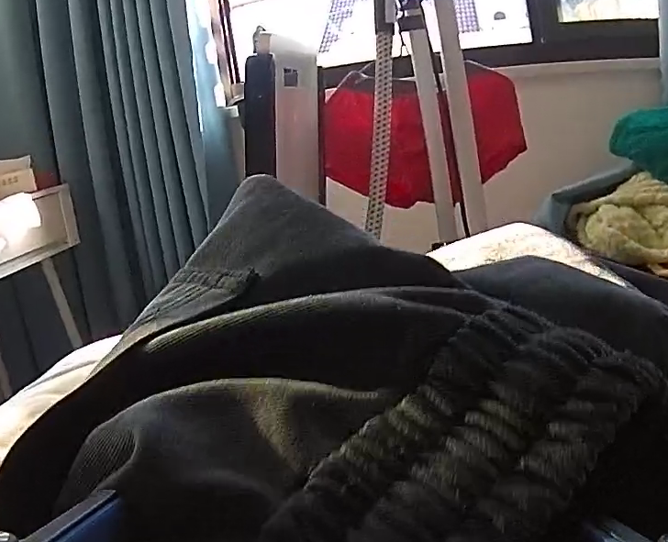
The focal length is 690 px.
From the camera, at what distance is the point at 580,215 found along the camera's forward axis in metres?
1.37

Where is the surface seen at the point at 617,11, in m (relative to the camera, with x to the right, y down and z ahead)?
(0.722, -0.681, 1.572)

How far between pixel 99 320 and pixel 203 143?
59.8cm

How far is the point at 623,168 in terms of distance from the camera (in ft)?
4.58

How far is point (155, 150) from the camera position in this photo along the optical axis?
1.75 m

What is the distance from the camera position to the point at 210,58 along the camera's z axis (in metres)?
1.71

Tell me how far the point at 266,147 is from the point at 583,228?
0.73 m

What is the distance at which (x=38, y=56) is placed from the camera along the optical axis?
1.82 meters

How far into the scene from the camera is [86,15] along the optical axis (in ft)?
5.64

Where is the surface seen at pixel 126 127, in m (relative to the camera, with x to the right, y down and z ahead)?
(-0.557, -0.392, 1.769)

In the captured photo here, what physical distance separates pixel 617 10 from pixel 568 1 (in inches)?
5.15

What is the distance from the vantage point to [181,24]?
5.373 ft

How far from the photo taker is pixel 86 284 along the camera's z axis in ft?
6.10

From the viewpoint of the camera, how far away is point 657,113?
134.9cm

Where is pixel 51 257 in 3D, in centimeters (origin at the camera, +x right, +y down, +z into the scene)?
(-76.8, -4.8, 176.5)
